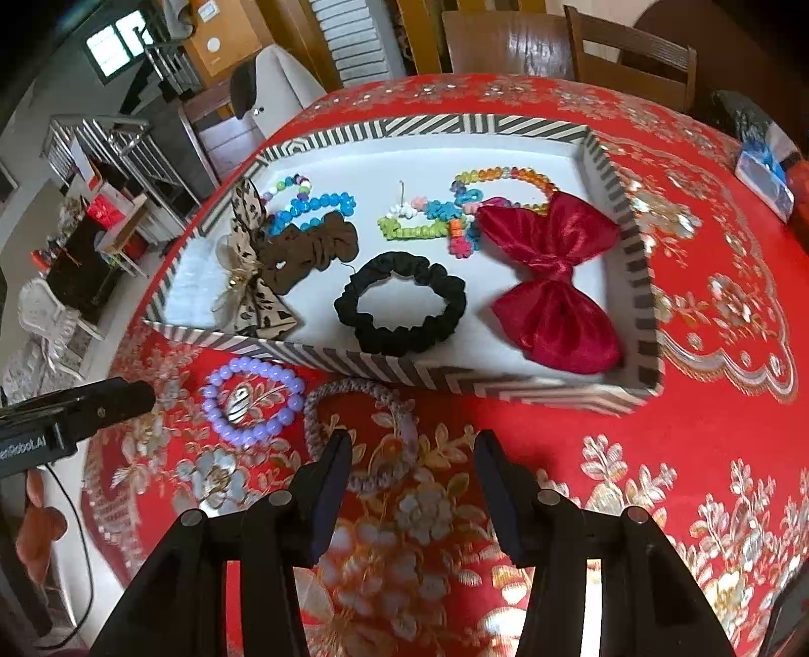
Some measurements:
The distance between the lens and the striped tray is 11.6 cm.
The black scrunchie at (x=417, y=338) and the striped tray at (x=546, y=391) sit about 6.5 cm from each other.
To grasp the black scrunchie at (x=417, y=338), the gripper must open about 6.0 cm.
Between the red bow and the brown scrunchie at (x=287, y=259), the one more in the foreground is the red bow.
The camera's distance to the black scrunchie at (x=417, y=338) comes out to 15.0 cm.
